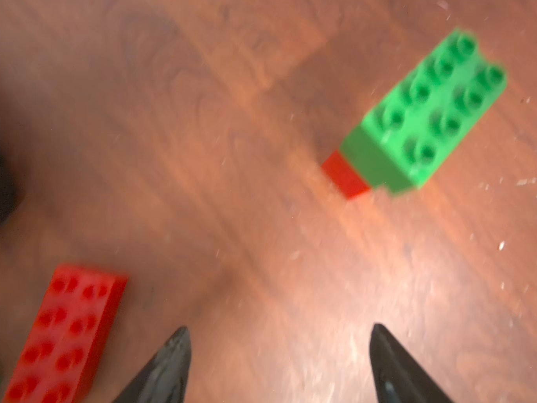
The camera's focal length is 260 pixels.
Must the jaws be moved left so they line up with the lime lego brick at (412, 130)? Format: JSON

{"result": false}

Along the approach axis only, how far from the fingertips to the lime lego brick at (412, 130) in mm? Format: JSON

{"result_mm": 34}

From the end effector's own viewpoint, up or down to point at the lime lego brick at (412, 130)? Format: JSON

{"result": "up"}

